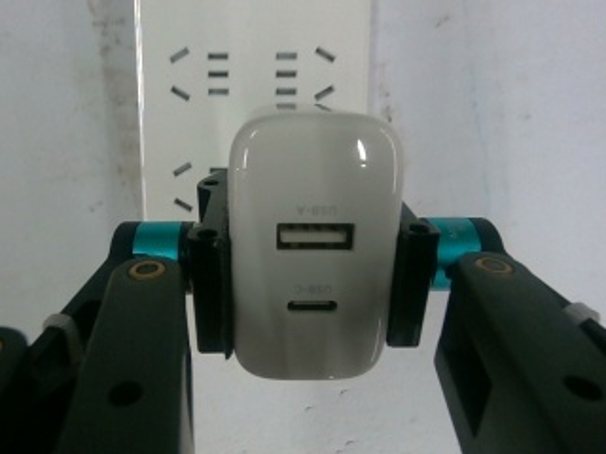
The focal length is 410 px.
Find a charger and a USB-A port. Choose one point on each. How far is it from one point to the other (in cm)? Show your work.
Charger: at (315, 193), depth ≈ 8.4 cm
USB-A port: at (315, 237), depth ≈ 8.6 cm
Offset in the image plane ≈ 0.9 cm
Depth offset = 8.6 − 8.4 = 0.2 cm
Total distance = √(offset in the image plane² + depth offset²) = √(0.9² + 0.2²) = 0.9 cm
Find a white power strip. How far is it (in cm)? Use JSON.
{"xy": [237, 55], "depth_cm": 15.1}
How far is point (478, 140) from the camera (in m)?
0.184
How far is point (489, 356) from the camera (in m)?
0.063
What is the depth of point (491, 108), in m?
0.181
